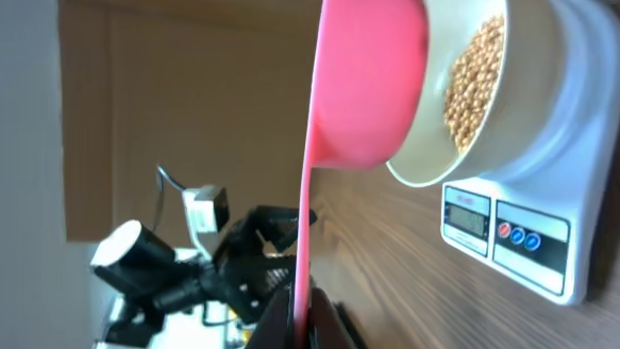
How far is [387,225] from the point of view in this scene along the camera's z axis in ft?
1.795

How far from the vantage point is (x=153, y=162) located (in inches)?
38.67

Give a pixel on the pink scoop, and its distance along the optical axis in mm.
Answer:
[369, 83], 109 mm

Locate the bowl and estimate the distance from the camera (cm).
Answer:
[475,83], 27.6 cm

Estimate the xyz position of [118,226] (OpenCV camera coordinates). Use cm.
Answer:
(-56.3, 15.2, 99.3)

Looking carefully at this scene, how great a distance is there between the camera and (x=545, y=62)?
0.672 feet

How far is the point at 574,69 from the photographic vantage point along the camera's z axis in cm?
21.6

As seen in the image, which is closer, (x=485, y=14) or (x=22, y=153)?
(x=485, y=14)

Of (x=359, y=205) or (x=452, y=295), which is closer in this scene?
(x=452, y=295)

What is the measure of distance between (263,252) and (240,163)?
633 millimetres

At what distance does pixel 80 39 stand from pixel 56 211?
129.0 cm

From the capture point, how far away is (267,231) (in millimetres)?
425

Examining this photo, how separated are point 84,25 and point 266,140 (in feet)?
1.845

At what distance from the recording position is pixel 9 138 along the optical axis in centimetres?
166.8

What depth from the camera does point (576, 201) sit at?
0.739ft

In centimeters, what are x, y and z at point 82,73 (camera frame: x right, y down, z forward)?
(-60.7, -26.8, 89.9)

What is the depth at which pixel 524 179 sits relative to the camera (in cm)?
26.4

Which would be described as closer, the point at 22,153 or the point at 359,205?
the point at 359,205

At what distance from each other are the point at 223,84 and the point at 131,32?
0.272 meters
